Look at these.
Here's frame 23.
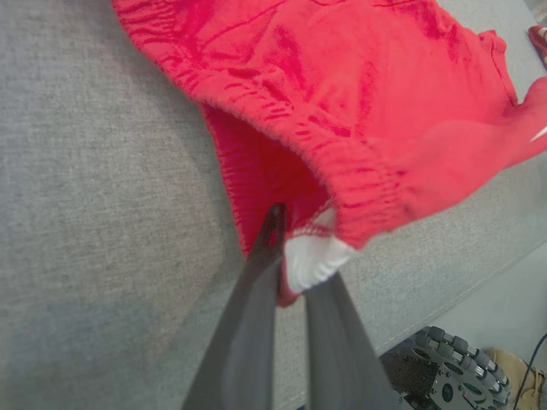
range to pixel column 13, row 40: 9.4cm
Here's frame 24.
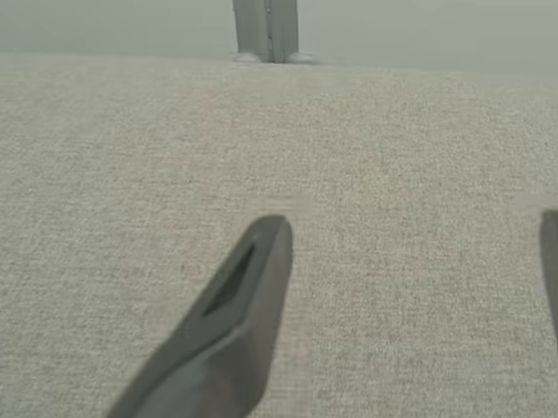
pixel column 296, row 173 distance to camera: 32.5cm
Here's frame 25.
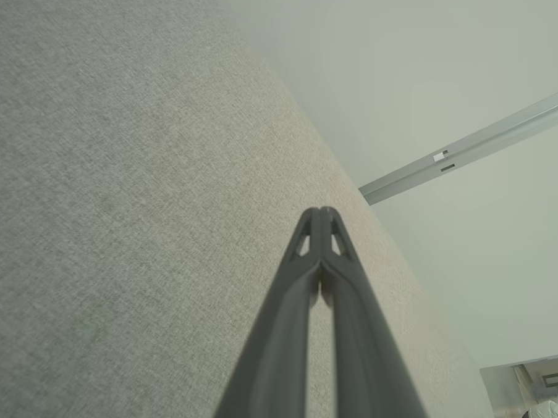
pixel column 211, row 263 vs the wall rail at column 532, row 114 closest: Pixel column 211, row 263
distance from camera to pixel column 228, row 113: 27.2cm
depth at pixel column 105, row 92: 18.9cm
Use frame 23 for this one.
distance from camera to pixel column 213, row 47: 11.8cm
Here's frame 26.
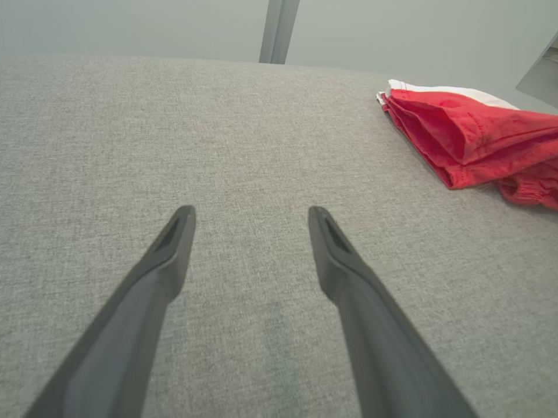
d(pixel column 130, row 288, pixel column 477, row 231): 22.9cm
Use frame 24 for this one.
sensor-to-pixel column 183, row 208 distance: 30.7cm
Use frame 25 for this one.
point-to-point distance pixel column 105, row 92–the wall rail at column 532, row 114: 76.9cm
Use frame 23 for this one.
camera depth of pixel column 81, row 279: 9.5cm
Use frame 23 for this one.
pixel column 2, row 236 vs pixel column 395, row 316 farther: Pixel column 395, row 316
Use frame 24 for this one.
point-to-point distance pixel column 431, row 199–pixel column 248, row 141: 10.8cm
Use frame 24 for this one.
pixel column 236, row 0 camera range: 73.3cm
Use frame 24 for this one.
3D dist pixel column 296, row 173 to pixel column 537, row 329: 14.3cm
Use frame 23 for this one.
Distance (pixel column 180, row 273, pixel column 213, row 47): 9.6cm
